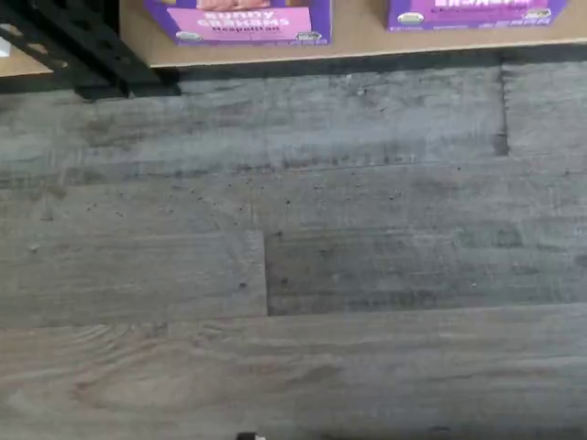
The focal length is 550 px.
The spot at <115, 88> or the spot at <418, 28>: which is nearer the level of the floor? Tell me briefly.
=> The spot at <115, 88> is lower.
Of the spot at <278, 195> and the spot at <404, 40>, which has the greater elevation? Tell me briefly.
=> It's the spot at <404, 40>.
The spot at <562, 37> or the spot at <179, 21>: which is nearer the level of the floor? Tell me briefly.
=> The spot at <562, 37> is lower.
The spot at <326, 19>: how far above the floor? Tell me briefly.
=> It's 12.7 centimeters up.
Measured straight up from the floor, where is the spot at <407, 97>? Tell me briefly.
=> It's 0.0 centimeters up.
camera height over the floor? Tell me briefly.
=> It's 54.2 centimeters up.
